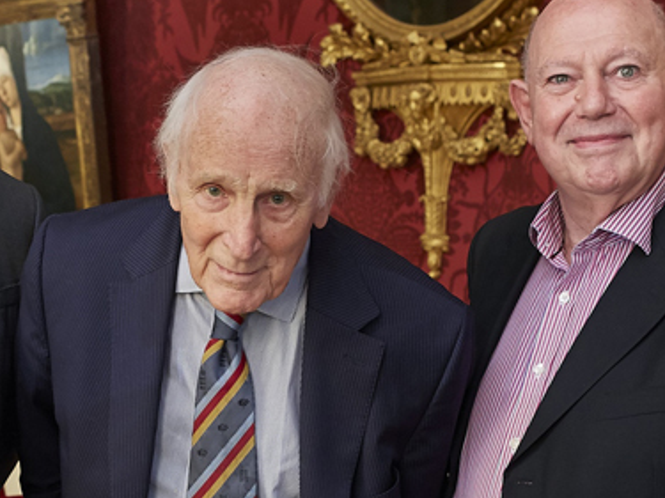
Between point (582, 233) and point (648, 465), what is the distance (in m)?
0.43

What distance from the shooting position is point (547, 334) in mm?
1978

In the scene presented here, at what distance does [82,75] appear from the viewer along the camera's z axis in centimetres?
468

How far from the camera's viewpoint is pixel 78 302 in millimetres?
2034

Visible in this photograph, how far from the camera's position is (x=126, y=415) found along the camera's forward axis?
6.24ft

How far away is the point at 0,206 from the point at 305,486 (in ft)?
2.54

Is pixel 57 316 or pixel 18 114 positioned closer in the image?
pixel 57 316

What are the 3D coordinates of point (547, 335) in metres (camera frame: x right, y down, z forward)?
(0.34, 0.14, 1.98)

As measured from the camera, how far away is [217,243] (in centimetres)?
186

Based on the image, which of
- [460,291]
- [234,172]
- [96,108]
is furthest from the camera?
[96,108]

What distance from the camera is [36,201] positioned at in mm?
2291

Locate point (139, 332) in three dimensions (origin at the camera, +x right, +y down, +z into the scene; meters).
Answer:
(-0.31, 0.13, 1.95)

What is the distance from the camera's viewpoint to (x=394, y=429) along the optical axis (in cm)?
200

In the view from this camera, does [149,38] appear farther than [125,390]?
Yes

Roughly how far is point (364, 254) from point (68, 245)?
510mm

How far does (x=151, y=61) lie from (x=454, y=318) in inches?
116

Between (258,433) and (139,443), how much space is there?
190 millimetres

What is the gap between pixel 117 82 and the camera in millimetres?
4842

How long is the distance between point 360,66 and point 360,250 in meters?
2.07

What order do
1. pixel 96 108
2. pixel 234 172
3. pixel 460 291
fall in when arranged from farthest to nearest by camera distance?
pixel 96 108, pixel 460 291, pixel 234 172

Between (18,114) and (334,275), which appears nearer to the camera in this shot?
(334,275)

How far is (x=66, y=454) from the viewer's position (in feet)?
6.58

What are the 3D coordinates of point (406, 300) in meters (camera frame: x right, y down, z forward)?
(0.12, 0.09, 2.06)
